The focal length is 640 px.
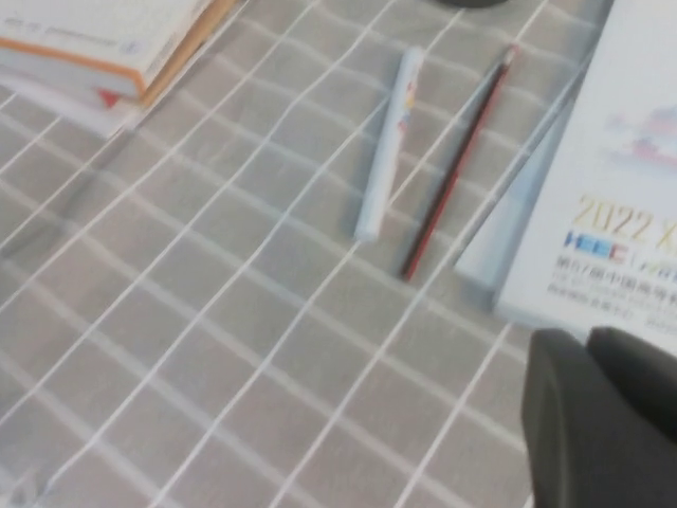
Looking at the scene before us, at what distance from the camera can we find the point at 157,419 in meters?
0.330

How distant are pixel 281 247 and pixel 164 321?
0.258 feet

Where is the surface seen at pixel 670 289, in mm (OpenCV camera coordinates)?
(167, 14, 318)

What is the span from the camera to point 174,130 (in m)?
0.432

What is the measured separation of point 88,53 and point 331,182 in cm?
18.1

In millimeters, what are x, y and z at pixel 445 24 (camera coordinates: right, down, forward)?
(82, -167, 455)

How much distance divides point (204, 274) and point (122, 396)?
3.16 inches

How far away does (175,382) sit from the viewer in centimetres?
33.9

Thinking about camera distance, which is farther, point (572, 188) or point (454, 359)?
point (572, 188)

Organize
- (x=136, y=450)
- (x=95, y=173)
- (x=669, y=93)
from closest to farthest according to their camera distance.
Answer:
(x=136, y=450), (x=669, y=93), (x=95, y=173)

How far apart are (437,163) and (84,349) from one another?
23.3cm

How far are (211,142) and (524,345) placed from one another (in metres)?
0.235

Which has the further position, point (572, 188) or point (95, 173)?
point (95, 173)

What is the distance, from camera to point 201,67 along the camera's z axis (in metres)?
0.460

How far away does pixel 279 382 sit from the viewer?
0.333 m

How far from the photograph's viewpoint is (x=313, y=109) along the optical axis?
1.404 ft

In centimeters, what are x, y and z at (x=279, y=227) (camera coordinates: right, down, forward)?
(-3.0, -2.0, 38.2)

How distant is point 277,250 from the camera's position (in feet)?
1.228

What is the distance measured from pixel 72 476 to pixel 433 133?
0.283 meters

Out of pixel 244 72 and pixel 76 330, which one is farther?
pixel 244 72

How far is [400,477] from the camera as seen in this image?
0.302 m

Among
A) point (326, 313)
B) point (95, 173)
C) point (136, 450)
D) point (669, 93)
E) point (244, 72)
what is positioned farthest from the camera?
point (244, 72)

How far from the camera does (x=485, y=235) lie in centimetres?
36.4
